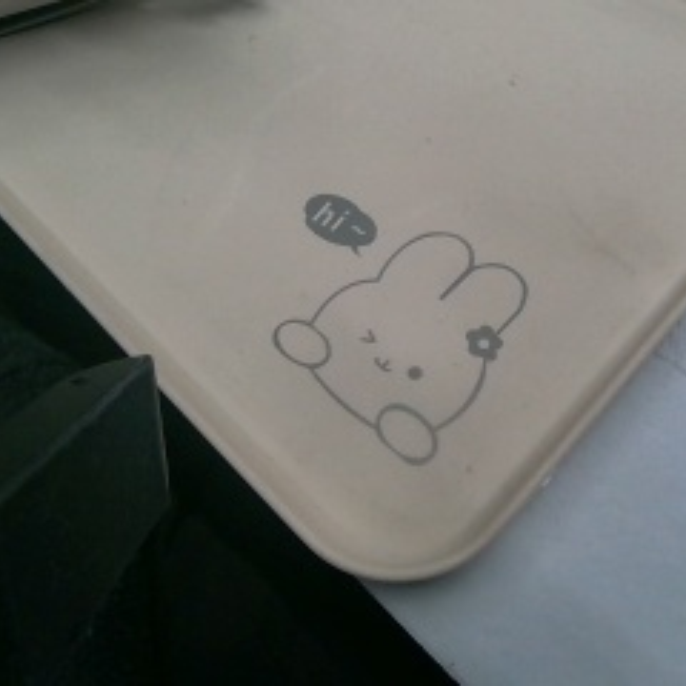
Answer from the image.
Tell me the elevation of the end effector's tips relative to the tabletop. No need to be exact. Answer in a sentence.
The drop is 0.08 m.
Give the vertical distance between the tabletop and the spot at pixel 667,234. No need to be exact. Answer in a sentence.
Its height is 0.00 m.
